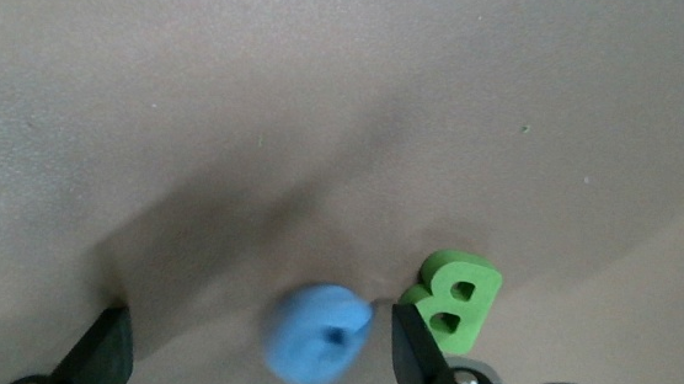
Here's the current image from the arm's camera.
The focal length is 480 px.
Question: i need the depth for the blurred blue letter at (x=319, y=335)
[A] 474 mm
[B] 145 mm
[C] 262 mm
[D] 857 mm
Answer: [B] 145 mm

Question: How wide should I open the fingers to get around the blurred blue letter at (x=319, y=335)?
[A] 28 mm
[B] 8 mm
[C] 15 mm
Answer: [A] 28 mm

